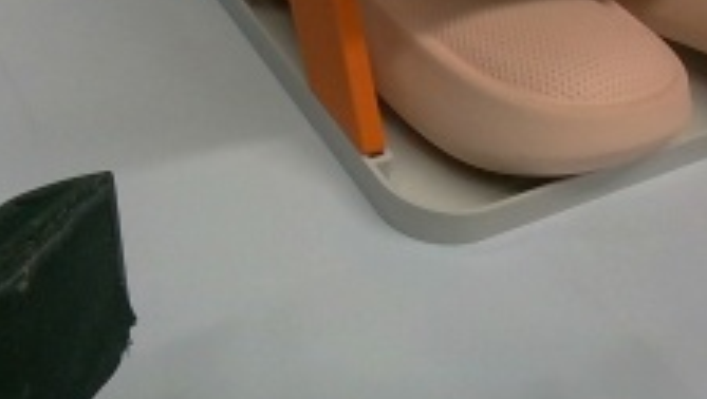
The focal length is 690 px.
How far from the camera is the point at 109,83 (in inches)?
9.02

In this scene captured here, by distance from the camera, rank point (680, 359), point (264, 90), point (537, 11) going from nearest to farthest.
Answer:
point (680, 359)
point (537, 11)
point (264, 90)

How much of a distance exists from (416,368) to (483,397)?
1.6cm

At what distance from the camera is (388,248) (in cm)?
18.3

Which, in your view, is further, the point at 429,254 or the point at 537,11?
the point at 537,11

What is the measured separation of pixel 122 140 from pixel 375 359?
0.10 meters

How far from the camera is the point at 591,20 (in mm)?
201

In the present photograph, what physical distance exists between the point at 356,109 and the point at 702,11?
0.445 feet

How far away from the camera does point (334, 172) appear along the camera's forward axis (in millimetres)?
203

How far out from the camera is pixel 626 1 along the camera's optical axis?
0.25 metres

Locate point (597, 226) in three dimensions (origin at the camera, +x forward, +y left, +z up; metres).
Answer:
(0.193, -0.070, -0.008)

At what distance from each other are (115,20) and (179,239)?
0.12 metres

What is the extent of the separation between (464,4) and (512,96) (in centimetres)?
4.3

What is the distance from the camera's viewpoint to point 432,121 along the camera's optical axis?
0.632 feet

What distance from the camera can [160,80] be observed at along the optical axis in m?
0.23

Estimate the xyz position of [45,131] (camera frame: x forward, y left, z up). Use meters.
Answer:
(0.209, 0.091, 0.021)

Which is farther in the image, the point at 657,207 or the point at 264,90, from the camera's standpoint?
the point at 264,90

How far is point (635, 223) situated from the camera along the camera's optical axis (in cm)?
19.5

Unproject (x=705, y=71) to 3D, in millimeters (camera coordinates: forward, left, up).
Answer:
(252, -133, 49)

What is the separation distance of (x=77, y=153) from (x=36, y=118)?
0.02 m

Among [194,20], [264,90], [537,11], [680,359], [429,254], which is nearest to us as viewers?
[680,359]

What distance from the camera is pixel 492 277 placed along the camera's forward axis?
6.99 inches

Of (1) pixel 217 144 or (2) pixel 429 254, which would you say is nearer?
(2) pixel 429 254
